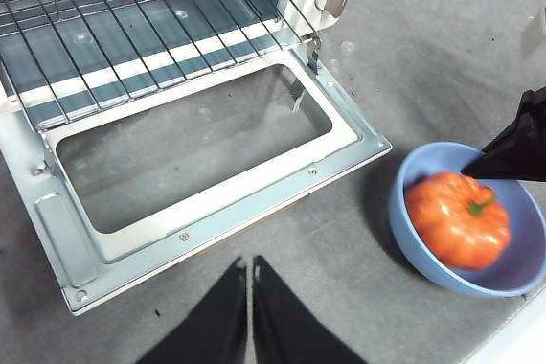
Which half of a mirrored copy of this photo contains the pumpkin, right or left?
left
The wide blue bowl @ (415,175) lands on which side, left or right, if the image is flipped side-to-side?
left
